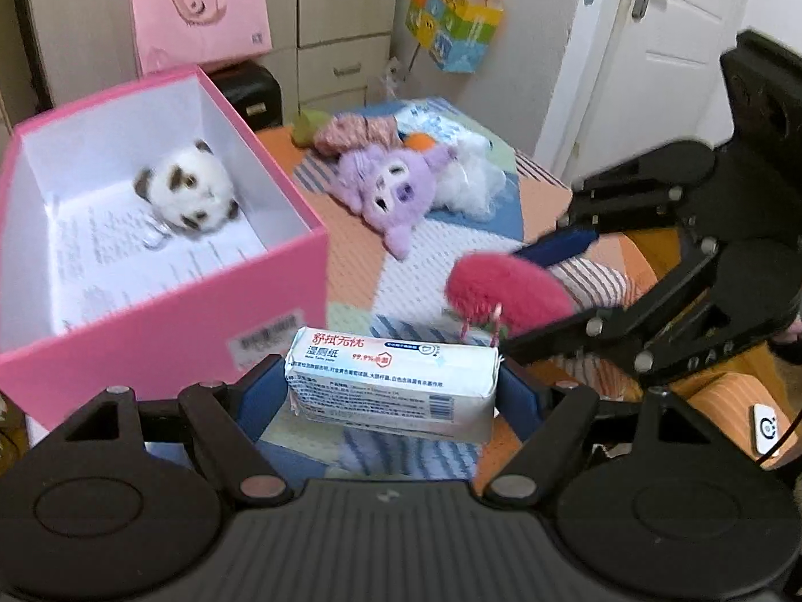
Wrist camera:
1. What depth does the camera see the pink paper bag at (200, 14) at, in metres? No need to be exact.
approx. 0.79 metres
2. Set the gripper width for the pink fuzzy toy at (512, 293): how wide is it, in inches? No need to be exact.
approx. 2 inches
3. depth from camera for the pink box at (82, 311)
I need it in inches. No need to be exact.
approx. 11 inches
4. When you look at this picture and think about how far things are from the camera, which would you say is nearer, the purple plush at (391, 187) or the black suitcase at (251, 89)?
the purple plush
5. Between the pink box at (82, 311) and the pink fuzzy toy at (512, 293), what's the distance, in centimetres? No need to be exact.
approx. 32 centimetres
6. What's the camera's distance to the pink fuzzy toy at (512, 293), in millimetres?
approx. 188 millimetres
